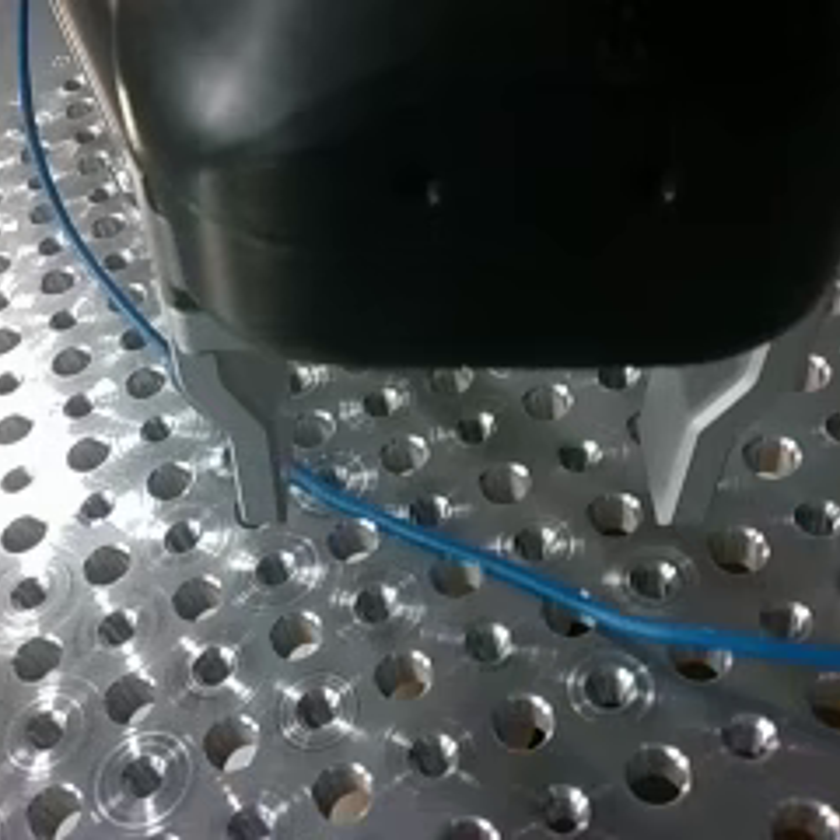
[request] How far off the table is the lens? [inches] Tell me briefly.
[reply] The camera is at 5.9 inches.
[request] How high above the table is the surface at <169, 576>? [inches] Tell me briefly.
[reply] It's 0.0 inches up.
